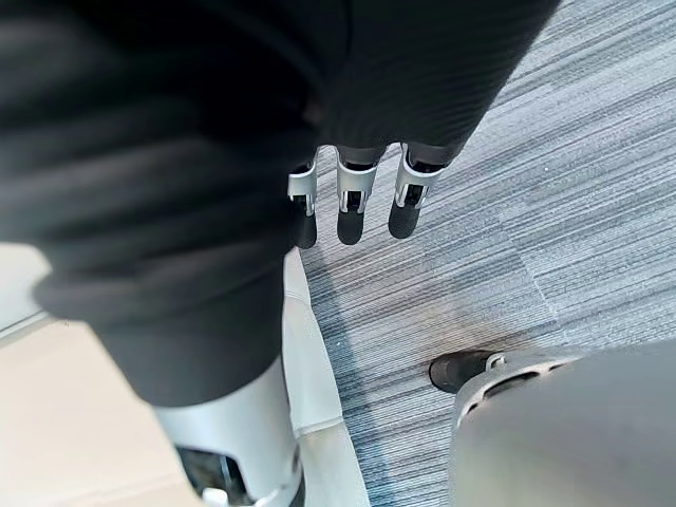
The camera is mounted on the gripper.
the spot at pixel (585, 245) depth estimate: 49.9 cm
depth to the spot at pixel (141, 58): 3.8 cm
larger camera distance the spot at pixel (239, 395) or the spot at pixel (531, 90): the spot at pixel (531, 90)
